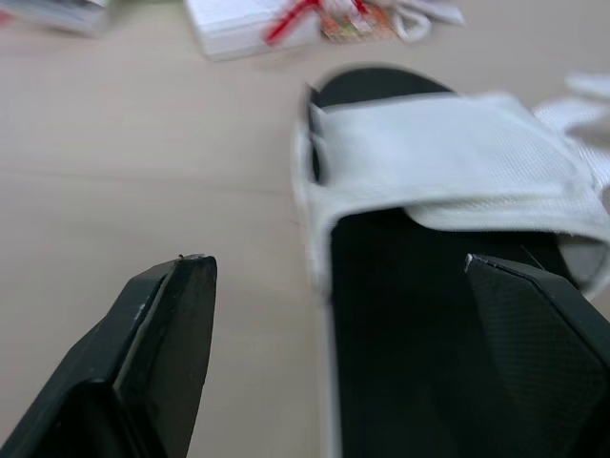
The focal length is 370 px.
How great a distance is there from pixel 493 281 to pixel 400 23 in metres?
0.325

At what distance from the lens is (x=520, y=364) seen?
76 millimetres

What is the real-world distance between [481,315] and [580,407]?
34mm

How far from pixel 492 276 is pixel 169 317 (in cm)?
7.3

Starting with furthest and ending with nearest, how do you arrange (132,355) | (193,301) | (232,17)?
1. (232,17)
2. (193,301)
3. (132,355)

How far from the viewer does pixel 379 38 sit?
0.325 meters

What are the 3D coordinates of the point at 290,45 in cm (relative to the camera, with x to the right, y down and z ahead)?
(-1.3, -15.9, 31.9)

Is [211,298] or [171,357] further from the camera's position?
[211,298]

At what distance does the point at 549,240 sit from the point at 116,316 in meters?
0.159

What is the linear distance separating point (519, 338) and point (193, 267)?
0.233 ft

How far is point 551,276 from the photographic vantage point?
76mm

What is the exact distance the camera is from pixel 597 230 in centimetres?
14.1

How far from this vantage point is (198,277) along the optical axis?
84mm

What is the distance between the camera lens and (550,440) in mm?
66

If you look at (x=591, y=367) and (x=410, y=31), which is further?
(x=410, y=31)

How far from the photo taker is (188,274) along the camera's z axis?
0.255ft

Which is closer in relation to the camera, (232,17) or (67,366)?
(67,366)

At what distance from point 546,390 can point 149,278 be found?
0.079 meters

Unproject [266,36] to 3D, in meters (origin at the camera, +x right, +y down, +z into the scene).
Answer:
(-0.032, -0.159, 0.304)

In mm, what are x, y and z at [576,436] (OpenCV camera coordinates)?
(45, 34, 61)

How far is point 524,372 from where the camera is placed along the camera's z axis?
2.95 inches

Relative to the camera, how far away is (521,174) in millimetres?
157

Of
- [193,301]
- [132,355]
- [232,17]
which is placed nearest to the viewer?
[132,355]
